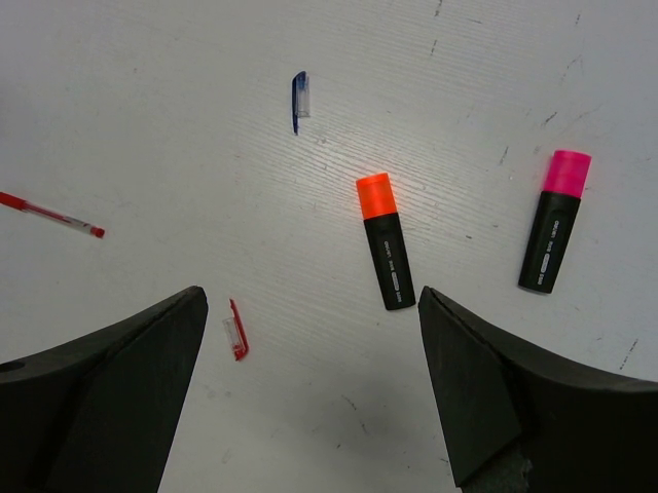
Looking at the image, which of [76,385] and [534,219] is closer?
[76,385]

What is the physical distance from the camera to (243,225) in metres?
0.342

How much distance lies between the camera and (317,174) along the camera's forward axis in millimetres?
334

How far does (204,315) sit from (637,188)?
32.3cm

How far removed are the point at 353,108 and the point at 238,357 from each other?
22.9cm

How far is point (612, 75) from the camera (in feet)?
0.996

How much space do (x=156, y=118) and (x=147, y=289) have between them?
0.152m

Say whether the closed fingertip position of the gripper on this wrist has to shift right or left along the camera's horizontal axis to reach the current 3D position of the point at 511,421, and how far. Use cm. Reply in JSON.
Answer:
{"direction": "right", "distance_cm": 4.2}

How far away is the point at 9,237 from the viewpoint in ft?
1.234

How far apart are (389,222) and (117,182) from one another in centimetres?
24.6

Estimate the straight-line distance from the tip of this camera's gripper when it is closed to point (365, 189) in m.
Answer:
0.180

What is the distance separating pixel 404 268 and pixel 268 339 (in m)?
0.126

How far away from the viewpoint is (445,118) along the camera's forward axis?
1.051ft

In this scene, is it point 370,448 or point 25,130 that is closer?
point 370,448

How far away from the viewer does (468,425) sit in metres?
0.101

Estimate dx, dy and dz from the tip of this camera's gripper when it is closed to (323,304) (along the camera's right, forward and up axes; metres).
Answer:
(0.001, 0.180, -0.026)

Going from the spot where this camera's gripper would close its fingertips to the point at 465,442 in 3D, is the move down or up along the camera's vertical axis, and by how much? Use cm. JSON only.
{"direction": "down", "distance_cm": 3.2}

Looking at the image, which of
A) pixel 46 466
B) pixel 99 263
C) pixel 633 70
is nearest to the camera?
pixel 46 466

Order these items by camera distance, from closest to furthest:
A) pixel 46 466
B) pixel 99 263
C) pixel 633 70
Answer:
pixel 46 466 < pixel 633 70 < pixel 99 263

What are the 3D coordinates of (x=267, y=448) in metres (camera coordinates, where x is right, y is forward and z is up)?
(-0.051, 0.332, -0.163)

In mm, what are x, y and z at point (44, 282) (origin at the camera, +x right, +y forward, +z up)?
(-264, 369, -28)

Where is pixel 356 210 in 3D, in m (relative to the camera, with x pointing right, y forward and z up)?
(0.022, 0.329, 0.035)

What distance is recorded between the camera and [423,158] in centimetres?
32.2

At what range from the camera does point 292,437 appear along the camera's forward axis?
1.082ft

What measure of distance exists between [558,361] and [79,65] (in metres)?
0.448

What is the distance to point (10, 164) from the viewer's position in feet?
1.244

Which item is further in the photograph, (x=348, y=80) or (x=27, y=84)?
(x=27, y=84)
